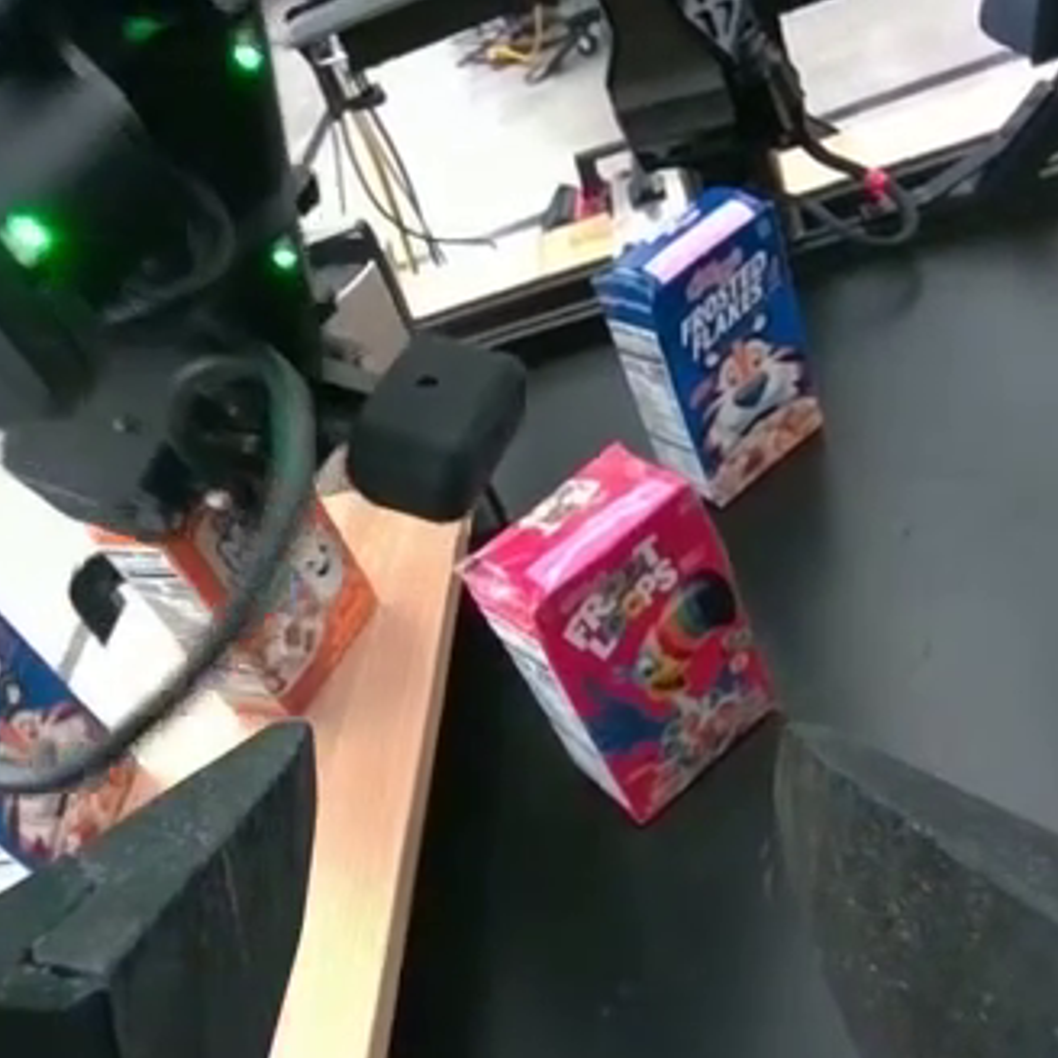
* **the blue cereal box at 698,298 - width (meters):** 0.083
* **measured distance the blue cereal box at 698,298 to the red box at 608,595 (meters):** 0.170
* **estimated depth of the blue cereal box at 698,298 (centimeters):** 44.0
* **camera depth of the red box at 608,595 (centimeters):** 33.7
